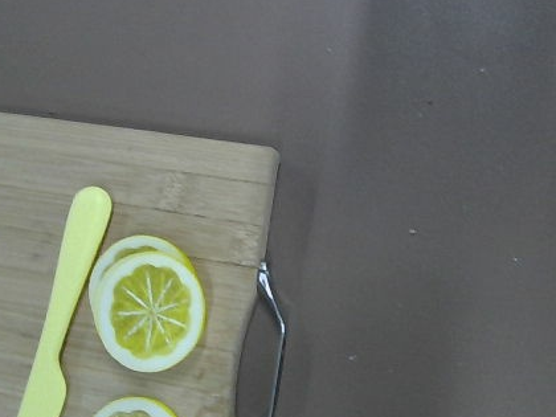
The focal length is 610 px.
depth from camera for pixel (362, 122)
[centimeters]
33.9
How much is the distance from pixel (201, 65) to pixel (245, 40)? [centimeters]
2.9
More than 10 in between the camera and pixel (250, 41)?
yes
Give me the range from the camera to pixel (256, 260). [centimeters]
32.6
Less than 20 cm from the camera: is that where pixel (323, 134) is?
no
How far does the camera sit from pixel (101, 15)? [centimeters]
37.8
